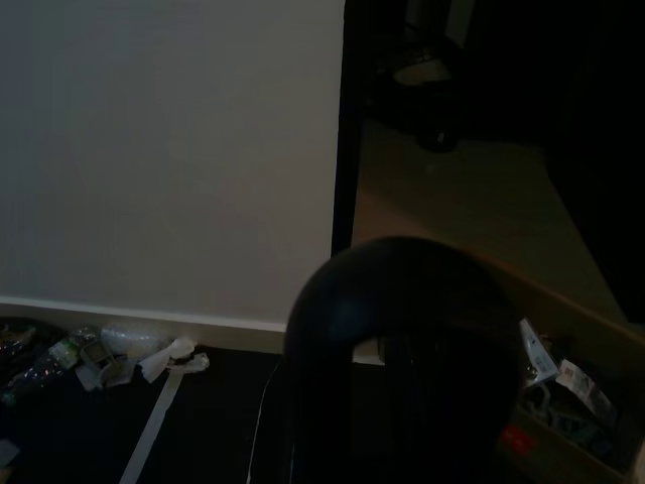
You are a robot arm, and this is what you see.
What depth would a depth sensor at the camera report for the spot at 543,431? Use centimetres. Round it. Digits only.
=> 57
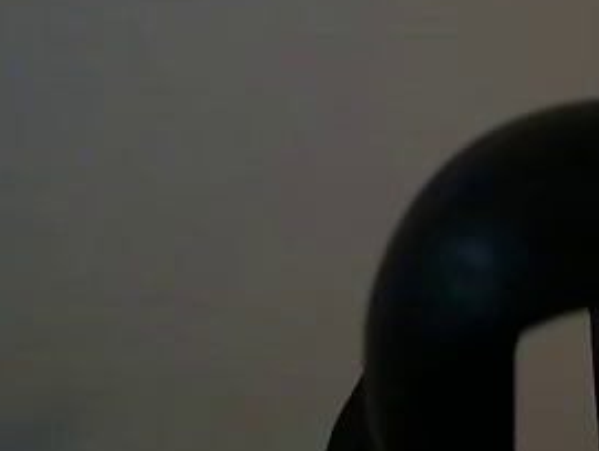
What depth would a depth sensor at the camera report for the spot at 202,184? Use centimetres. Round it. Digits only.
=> 49
